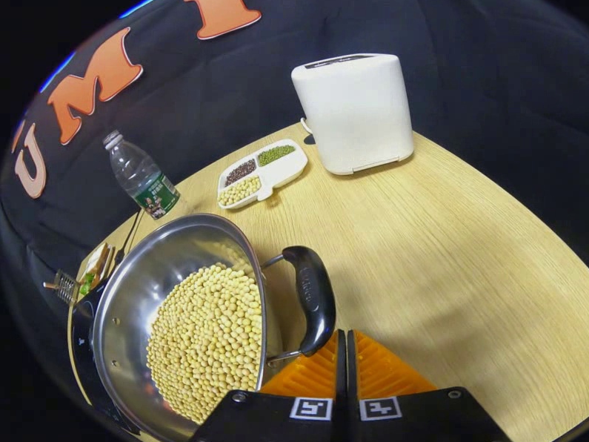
Which one's nearer, the white appliance seen at (353,111) or pixel (341,148)?
The white appliance seen at (353,111).

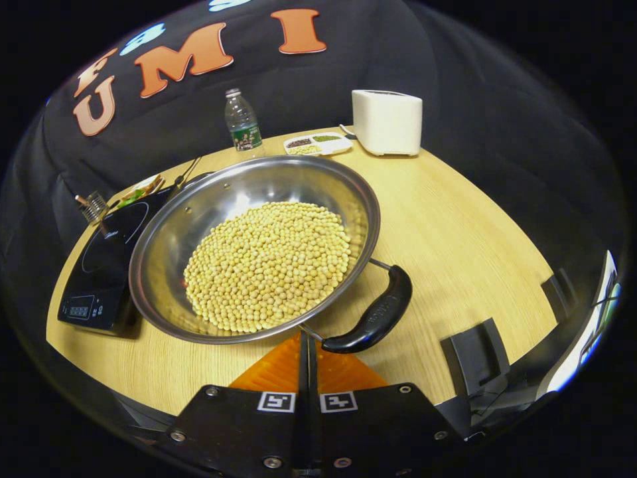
Which one's nearer, pixel (428,340) or the white toaster seen at (387,121)?
Pixel (428,340).

